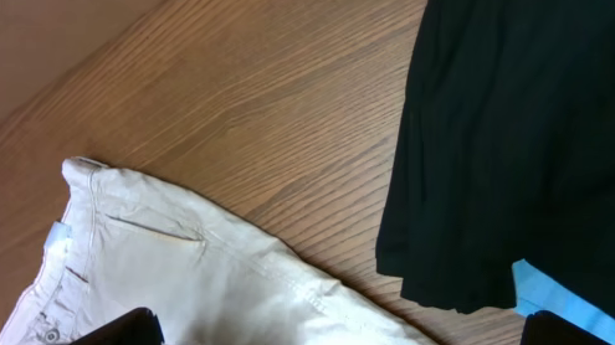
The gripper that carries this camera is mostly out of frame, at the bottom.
is the cloth seen at 149,248 on the gripper's right side
no
Does the black garment seen at 569,160 lie left or right of the jaws?
right
what's the forward distance to the cloth seen at 149,248 from the fingertips along the tool axis
about 32.7 centimetres
Distance from the jaw tips to the black garment seen at 569,160 along the approach axis?
about 21.7 centimetres
